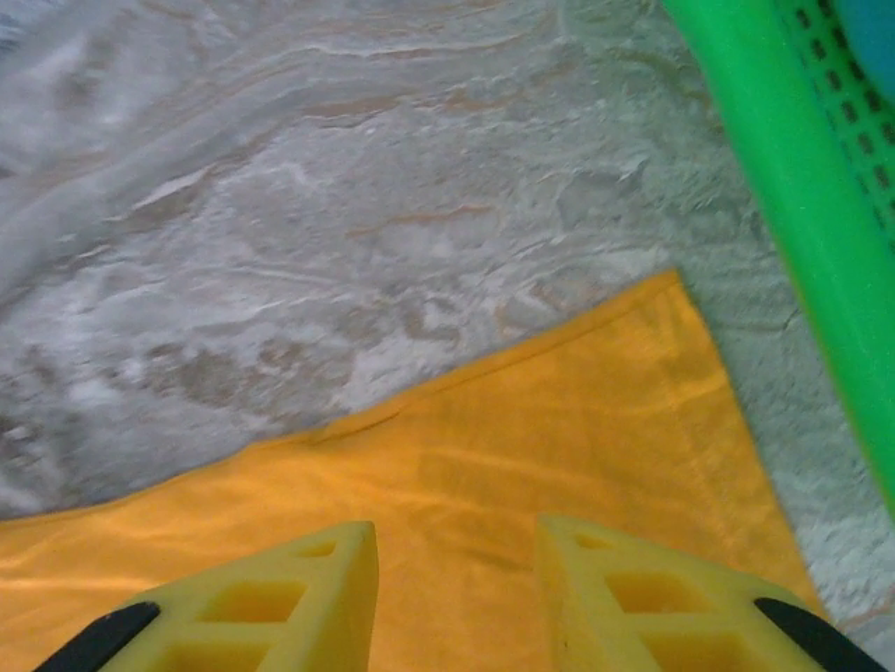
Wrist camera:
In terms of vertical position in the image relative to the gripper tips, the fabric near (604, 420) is further up.
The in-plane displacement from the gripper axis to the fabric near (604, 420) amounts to 2.2 in right and 1.6 in down.
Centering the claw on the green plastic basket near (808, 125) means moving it 2.5 in right and 2.5 in up.
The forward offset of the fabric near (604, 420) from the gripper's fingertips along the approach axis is 3.8 in.
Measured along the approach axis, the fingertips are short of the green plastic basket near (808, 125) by 1.4 in.
